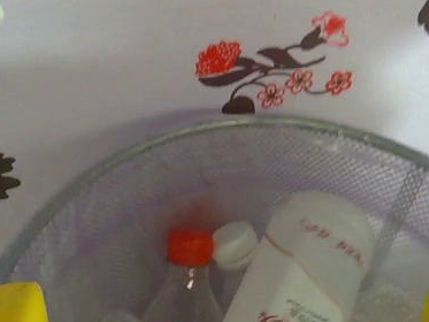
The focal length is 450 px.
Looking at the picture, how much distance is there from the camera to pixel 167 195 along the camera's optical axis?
286 millimetres

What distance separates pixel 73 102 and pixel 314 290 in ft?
0.604

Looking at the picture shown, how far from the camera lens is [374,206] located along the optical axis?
286 mm

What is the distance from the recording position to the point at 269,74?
0.311 m

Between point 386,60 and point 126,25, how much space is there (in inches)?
7.48

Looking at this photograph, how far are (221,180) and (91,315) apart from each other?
0.111 m

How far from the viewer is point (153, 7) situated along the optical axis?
0.852 ft

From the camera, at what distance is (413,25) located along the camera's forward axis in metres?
0.313

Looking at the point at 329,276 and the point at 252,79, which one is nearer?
the point at 329,276

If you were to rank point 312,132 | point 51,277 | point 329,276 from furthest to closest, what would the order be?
point 312,132 → point 329,276 → point 51,277

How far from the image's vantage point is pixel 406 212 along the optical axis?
0.893 ft

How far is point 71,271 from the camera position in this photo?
0.237 meters

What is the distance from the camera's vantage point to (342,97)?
34.2 cm

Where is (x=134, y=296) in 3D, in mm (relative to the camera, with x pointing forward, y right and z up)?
(303, -53, -88)

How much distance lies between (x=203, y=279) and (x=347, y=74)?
0.586ft

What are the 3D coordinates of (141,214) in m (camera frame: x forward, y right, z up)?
(0.279, -0.045, -0.032)

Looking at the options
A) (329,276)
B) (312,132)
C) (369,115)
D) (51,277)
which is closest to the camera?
(51,277)

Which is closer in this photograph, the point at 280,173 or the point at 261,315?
the point at 261,315

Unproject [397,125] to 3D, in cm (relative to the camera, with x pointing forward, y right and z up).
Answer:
(37.9, 15.6, 3.0)

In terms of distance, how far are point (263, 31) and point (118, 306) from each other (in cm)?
19.6

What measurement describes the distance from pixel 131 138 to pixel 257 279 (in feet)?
0.447

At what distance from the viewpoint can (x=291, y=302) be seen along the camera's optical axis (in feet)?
0.746
